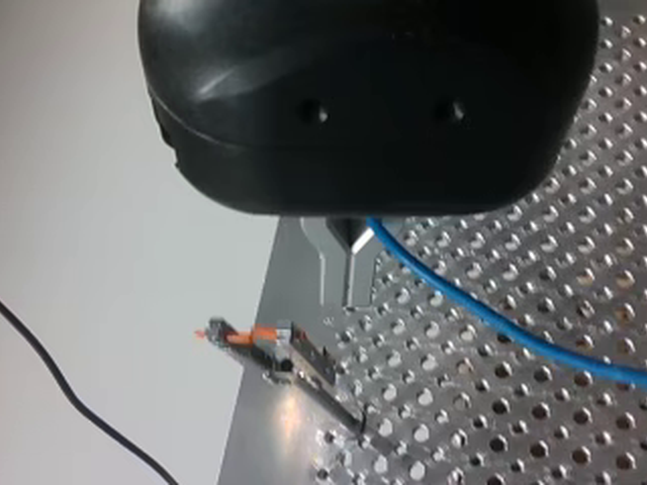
### Say the depth of the point at <470, 273>. I need it in cm. Tell me briefly.
About 37.4 cm.

### Can you measure the point at <294, 451> to the point at <423, 243> (cm)? Tell me briefly.
Around 14.8 cm.

### Going by depth from the camera, is the point at <423, 243> the nearer one relative to the point at <565, 439>? Reply YES or NO.
NO

### Estimate how far the point at <407, 243> lies from the point at <371, 415> in the physical scene. I need it in cm. Tell me briefly.
~10.9 cm

### what is distance of the point at <407, 243> to the camera
I need it in cm. Tell me briefly.
Approximately 38.9 cm.

